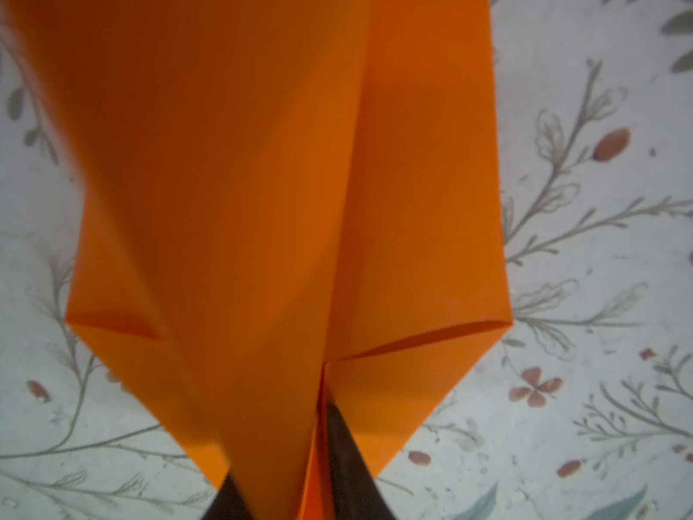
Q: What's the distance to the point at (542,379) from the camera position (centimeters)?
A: Depth: 10.0 centimeters.
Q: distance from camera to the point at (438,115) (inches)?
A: The camera is 2.8 inches from the point at (438,115).
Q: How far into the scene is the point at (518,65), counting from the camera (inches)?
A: I'd say 2.8 inches.
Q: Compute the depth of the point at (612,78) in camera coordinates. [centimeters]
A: Roughly 7.4 centimeters from the viewpoint.
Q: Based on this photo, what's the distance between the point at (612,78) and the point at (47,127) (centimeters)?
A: Around 13.1 centimeters, point to point.
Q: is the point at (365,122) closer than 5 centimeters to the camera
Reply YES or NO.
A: NO
